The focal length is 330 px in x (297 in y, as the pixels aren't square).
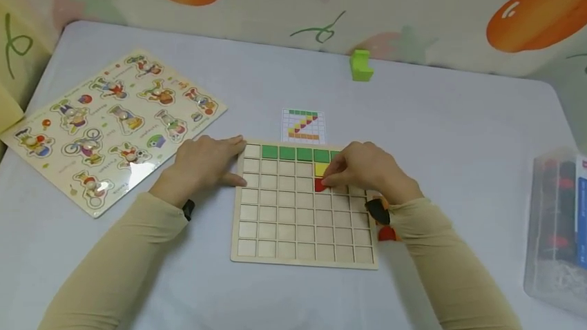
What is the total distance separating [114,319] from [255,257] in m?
0.21

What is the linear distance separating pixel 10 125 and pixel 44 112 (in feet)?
0.18

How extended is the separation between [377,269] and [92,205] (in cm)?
44.0

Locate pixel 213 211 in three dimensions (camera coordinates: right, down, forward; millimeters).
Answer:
(-121, 79, 497)

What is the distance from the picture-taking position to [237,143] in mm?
543

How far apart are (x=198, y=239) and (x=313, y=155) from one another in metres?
0.24

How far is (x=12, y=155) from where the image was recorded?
466mm

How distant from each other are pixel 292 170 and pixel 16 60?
503mm

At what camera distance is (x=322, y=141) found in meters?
0.60

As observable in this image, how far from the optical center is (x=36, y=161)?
0.47m

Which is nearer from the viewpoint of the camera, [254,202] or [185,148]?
[185,148]

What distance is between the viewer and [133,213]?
1.185ft

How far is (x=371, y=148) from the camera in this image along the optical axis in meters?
0.50

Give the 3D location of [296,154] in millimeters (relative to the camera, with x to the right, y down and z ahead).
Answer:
(3, -20, 574)

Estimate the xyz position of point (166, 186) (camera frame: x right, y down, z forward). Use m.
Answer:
(-0.156, 0.029, 0.394)

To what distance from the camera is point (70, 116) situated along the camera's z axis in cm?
51.2

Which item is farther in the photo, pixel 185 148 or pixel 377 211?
pixel 377 211

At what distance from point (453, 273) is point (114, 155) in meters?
0.49

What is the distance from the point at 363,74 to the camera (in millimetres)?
669

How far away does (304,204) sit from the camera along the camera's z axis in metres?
0.53
